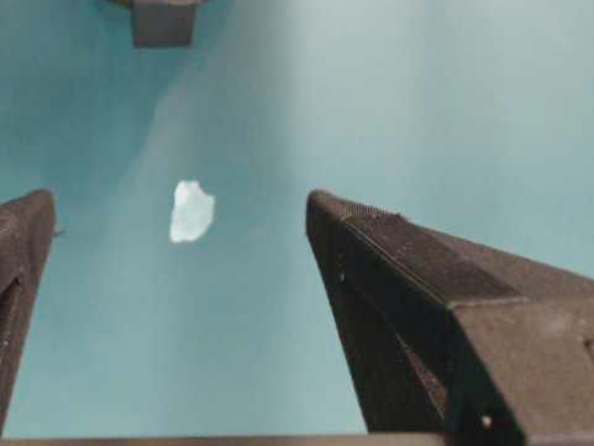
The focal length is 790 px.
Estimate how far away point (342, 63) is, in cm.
24.3
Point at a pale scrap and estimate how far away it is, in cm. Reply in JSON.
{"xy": [192, 210], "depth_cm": 23.0}
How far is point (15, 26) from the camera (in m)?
0.240
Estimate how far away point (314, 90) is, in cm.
24.0
